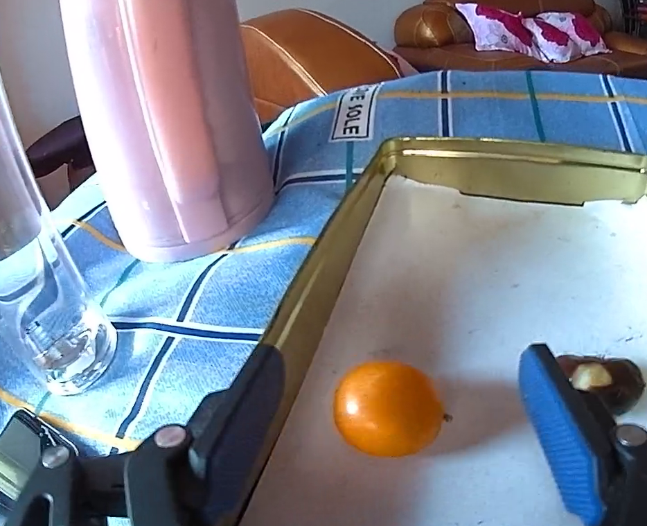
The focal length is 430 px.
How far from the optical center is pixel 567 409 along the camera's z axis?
7.8cm

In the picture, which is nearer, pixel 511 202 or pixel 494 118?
pixel 511 202

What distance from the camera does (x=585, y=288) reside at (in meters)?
0.199

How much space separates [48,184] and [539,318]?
208.4 cm

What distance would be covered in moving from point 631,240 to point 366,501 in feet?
0.733

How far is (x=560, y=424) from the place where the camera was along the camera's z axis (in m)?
0.078

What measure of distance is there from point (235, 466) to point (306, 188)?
269 millimetres

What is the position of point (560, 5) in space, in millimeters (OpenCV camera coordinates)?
(1668, -1915, 2327)

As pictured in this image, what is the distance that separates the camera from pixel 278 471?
0.153m

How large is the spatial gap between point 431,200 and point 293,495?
21.2 cm

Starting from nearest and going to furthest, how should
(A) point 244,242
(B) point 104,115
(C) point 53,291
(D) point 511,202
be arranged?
(C) point 53,291, (B) point 104,115, (D) point 511,202, (A) point 244,242

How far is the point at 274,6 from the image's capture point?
80.86 inches

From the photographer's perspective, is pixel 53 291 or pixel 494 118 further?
pixel 494 118

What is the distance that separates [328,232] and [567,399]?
141 millimetres

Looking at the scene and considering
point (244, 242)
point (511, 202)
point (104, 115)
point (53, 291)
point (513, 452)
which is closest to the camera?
point (513, 452)

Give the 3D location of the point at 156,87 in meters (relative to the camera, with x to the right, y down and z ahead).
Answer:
(-0.086, -0.084, 0.187)

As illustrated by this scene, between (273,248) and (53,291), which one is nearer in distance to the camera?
(53,291)

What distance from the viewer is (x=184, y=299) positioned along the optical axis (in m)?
0.255

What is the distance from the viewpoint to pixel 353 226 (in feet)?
0.794

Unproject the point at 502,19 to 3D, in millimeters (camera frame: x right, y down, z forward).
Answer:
(968, -1391, 1961)

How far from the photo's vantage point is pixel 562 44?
200.1 centimetres

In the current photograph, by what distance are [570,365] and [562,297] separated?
0.071 m

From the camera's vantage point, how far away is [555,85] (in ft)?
1.021
